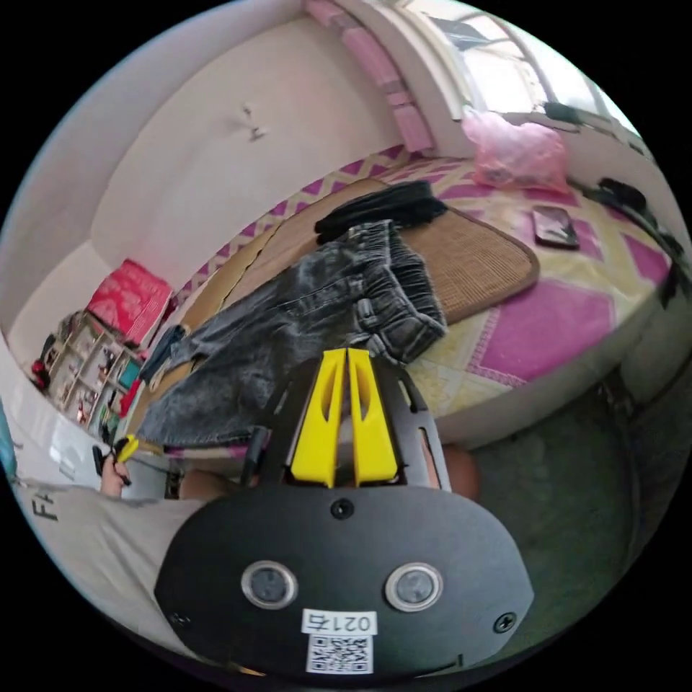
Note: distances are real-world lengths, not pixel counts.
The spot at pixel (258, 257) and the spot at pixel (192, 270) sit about 1.64 metres from each other.
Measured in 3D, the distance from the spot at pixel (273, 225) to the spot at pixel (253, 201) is 0.34 metres.
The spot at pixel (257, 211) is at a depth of 1.61 metres.
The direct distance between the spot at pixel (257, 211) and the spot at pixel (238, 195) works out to 0.26 metres.
